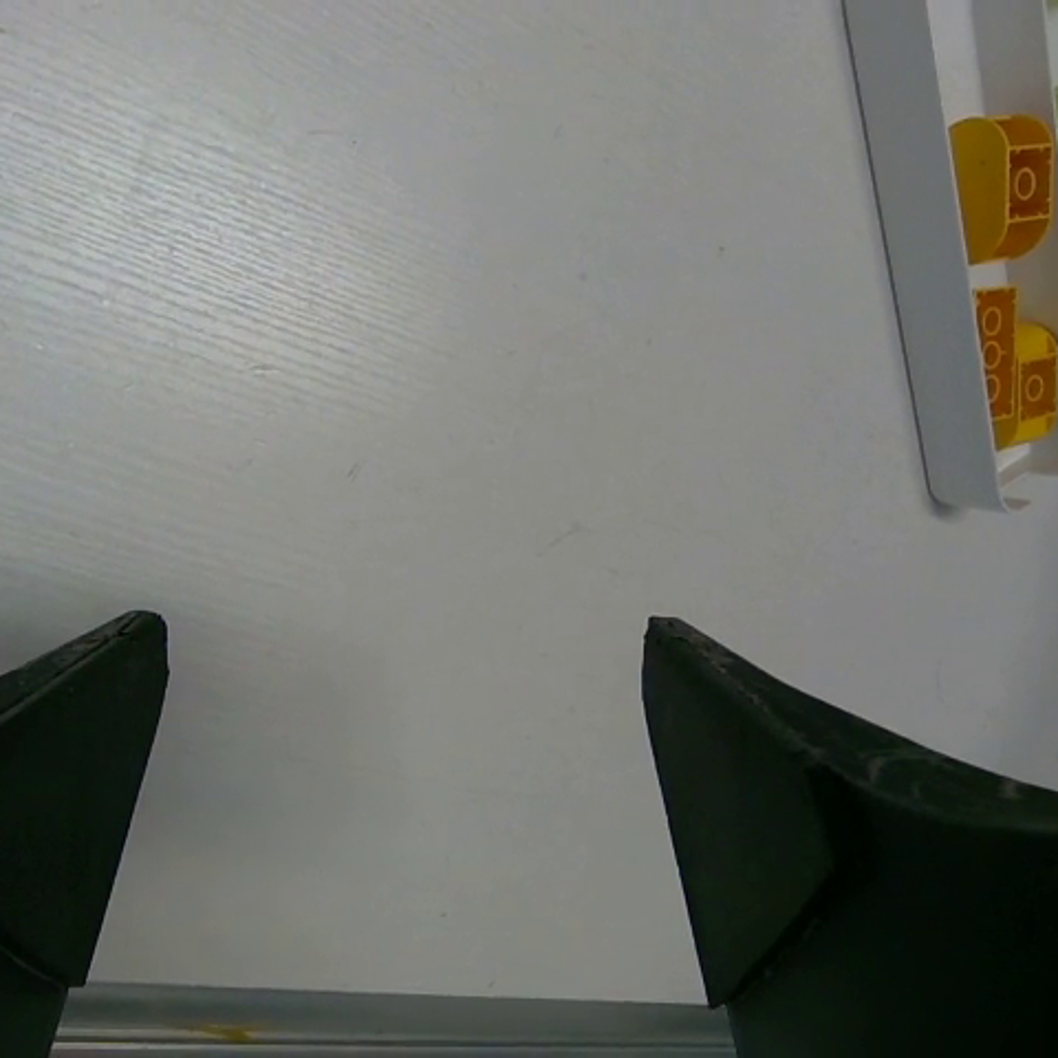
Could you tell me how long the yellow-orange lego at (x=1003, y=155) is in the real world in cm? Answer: 6.1 centimeters.
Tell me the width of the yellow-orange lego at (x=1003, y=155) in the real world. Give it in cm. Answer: 4.2 centimeters.
